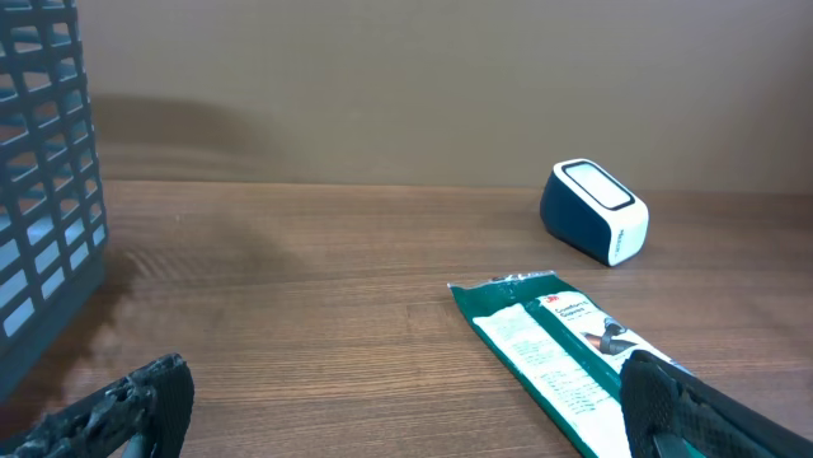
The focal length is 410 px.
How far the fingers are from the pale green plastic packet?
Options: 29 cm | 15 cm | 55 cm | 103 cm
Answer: 29 cm
